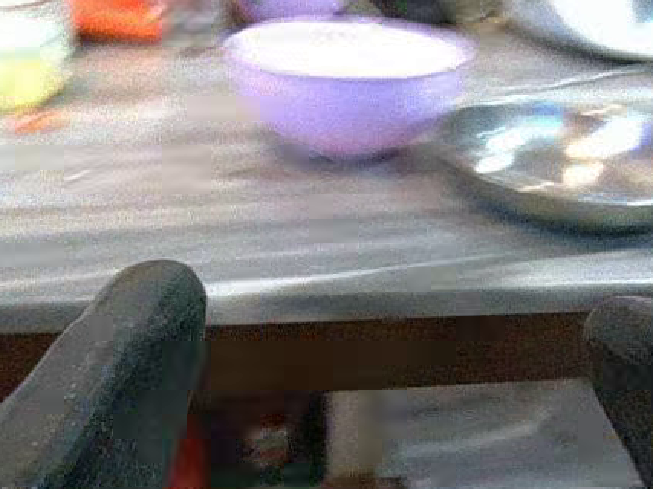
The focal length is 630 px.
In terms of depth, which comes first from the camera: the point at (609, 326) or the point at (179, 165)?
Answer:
point at (609, 326)
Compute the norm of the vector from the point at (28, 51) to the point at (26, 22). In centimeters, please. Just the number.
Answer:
2.9
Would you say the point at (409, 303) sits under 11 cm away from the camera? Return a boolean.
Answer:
False
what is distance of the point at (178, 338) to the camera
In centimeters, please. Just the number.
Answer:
8.7
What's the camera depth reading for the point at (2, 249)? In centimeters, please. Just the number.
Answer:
29.1
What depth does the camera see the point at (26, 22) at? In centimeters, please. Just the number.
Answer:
46.4
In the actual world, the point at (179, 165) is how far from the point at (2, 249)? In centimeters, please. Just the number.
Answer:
11.1
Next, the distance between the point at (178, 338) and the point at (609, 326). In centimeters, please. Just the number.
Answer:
6.4
